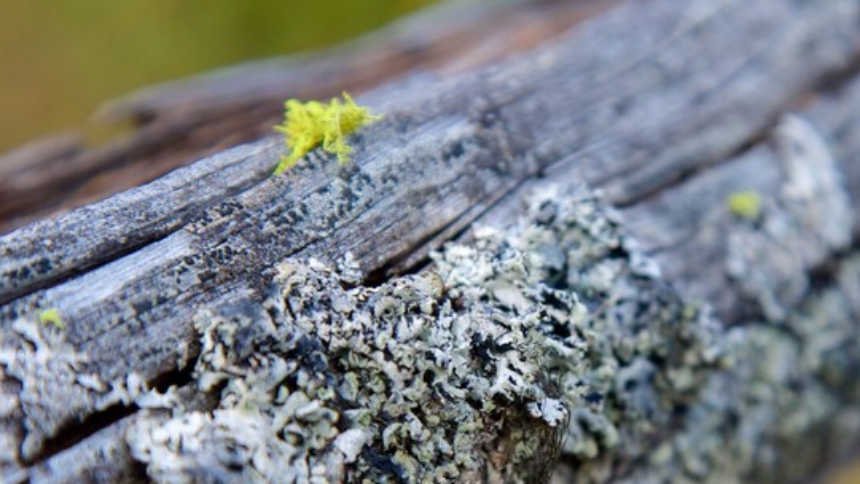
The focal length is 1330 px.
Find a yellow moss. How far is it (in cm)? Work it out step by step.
Pixel: (320, 128)
Opposite edges: (276, 164), (371, 110)
Apparent size = sqrt((371 - 276)^2 + (164 - 110)^2) = 109 px
Real size ≈ 1.3 cm
Depth = focal length * real size / apparent size = 1330 * 1.3 / 109 = 15.9 cm
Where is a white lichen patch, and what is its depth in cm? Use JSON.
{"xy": [15, 398], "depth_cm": 14.3}
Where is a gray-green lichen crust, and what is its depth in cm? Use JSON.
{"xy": [387, 440], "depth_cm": 15.4}
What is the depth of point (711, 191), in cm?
19.2
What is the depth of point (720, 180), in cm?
19.4
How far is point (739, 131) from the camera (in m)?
0.199
